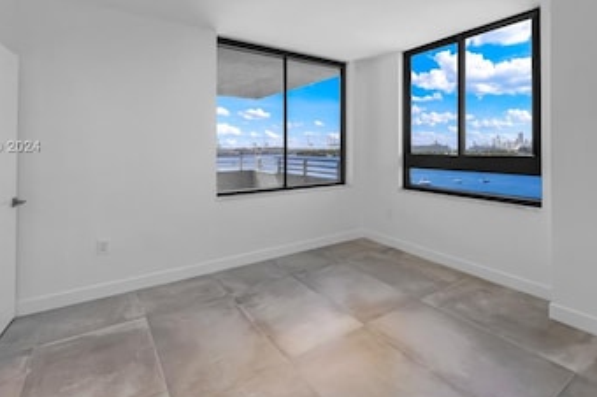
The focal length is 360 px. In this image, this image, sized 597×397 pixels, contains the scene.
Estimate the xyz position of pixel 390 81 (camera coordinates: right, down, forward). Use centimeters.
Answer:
(120, -149, 425)

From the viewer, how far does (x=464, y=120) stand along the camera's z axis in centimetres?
347

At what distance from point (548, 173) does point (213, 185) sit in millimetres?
3175

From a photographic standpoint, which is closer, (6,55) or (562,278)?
(562,278)

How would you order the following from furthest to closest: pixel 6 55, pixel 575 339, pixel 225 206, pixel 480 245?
pixel 225 206 → pixel 480 245 → pixel 6 55 → pixel 575 339

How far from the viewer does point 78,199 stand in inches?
139

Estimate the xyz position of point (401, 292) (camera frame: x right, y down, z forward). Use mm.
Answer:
(959, 789, 3206)

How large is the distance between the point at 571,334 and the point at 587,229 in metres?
0.72

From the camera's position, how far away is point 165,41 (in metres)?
3.59

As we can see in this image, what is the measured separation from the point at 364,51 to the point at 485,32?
4.93ft

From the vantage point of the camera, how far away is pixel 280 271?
399 cm

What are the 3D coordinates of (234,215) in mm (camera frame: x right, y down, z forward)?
(-572, 117, 4175)

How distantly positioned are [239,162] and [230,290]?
2.78 m

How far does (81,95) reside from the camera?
3.39m

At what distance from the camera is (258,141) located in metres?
4.89

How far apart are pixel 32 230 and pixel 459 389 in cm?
329

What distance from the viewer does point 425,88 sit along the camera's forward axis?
3.93 metres

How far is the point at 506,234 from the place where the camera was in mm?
3096

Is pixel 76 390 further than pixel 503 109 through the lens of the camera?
No

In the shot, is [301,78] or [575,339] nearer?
[575,339]

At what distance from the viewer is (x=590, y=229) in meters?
2.17

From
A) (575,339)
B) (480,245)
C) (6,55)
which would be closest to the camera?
(575,339)

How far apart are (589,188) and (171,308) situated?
129 inches
